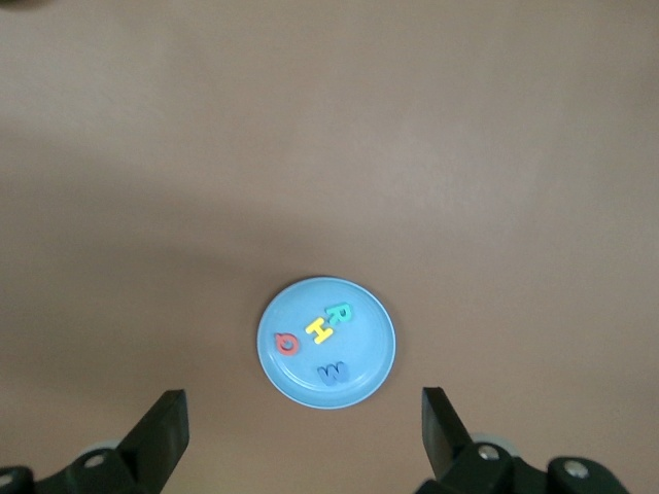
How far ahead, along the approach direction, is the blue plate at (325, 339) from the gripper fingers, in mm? 409
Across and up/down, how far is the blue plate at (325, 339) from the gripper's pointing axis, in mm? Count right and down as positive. [6, 121]
